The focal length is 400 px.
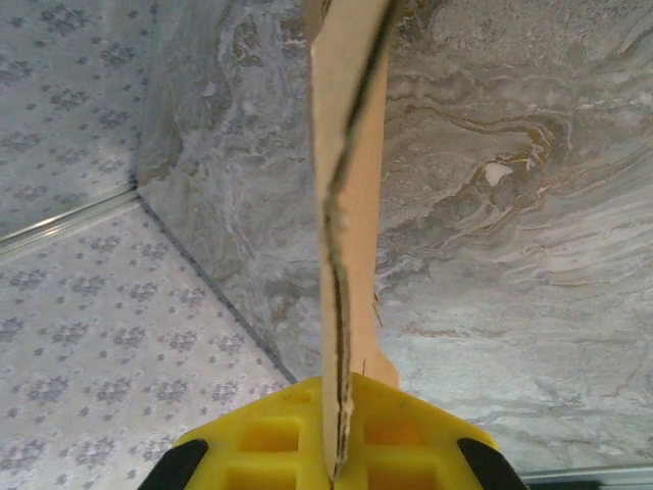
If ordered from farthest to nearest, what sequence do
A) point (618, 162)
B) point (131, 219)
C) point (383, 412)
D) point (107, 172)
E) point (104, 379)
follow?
point (131, 219) → point (107, 172) → point (104, 379) → point (618, 162) → point (383, 412)

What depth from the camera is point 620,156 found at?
10.59 inches

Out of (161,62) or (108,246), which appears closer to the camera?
(161,62)

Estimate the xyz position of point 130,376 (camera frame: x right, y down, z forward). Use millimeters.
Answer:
(-321, 212, 641)

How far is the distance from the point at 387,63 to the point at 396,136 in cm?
6.3

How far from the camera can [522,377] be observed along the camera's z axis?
0.40 metres

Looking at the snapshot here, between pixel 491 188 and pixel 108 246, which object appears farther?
pixel 108 246

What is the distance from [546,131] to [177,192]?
557 millimetres

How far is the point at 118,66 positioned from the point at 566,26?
1.769 feet

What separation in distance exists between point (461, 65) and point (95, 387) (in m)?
0.66

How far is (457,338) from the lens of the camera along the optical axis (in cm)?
43.3

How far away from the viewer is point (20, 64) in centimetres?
45.0

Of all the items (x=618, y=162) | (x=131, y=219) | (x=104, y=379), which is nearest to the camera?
(x=618, y=162)

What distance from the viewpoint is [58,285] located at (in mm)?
660

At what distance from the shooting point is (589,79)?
26.0 centimetres

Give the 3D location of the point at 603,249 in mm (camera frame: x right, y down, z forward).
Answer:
(211, 3, 302)

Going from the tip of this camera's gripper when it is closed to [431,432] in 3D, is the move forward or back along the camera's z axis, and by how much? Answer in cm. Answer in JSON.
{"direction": "back", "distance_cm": 2.8}

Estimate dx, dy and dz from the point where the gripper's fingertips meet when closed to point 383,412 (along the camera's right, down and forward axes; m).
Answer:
(0.009, -0.005, -0.021)

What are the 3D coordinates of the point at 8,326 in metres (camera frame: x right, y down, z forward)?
(-0.488, 0.123, 0.603)

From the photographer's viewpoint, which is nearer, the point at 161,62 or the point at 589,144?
the point at 589,144

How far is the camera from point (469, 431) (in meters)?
0.07

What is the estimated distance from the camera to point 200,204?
2.087 feet

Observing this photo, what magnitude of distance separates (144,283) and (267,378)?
287mm

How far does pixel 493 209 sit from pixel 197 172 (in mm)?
432

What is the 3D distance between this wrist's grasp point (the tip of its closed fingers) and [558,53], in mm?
282

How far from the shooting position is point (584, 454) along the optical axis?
40.1cm

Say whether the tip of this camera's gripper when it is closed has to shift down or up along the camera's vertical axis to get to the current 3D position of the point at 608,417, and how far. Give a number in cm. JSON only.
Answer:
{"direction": "down", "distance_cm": 12.3}
